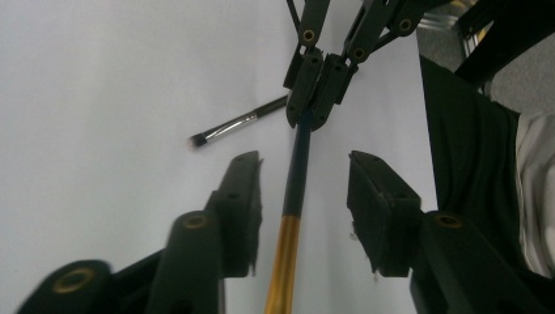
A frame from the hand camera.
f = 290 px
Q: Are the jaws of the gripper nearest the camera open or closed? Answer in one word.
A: Open
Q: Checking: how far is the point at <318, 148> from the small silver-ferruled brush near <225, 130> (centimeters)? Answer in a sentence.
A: They're about 7.1 centimeters apart.
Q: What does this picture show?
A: Dark robotic grippers are working above a white surface, with one holding a long dark and golden-orange stick near a small brush.
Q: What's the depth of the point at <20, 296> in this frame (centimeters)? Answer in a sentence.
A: It's roughly 15.2 centimeters from the lens.
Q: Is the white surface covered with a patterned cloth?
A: No, it's plain.
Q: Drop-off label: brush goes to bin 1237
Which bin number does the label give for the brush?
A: The label gives bin 1237 for the brush.
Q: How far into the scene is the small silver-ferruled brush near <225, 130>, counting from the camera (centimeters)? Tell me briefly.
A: 20.5 centimeters or so.
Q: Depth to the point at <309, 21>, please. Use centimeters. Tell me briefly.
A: Estimated at 12.6 centimeters.
